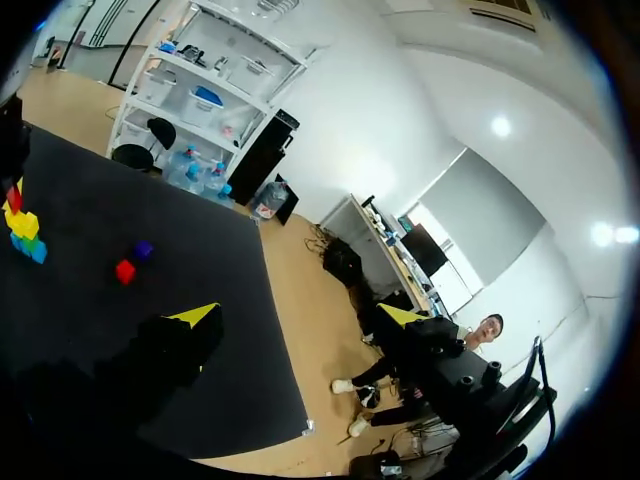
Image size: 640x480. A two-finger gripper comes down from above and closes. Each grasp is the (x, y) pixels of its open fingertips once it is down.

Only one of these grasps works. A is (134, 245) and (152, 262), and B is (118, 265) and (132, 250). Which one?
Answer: A

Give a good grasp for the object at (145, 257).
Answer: [[131, 249], [155, 256]]

